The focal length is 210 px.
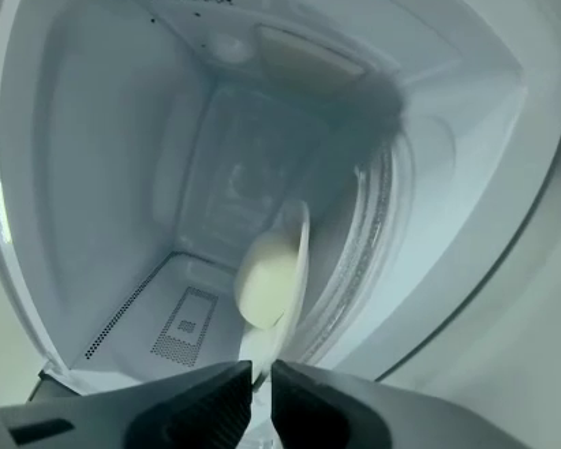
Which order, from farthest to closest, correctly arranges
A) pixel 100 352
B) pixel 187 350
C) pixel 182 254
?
pixel 182 254, pixel 187 350, pixel 100 352

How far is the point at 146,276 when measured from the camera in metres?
0.250

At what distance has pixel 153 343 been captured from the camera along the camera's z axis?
0.183 meters

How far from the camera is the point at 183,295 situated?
27.1cm

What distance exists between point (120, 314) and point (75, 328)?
0.192 ft

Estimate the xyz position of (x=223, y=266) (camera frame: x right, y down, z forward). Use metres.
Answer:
(-0.102, 0.074, 0.349)

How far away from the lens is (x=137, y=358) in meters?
0.156

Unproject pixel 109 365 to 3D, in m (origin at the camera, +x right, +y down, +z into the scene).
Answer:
(-0.167, 0.131, 0.131)

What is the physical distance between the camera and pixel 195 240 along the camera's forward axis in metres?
0.330

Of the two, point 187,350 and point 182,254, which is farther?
point 182,254

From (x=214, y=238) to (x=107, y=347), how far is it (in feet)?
0.727

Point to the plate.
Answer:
(302,246)

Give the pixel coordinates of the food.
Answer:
(262,279)

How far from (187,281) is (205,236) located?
0.262 feet

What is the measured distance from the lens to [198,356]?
20.0 cm

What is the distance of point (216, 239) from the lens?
13.00 inches

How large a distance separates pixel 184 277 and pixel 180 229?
0.262 feet

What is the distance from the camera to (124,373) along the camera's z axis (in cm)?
13.4
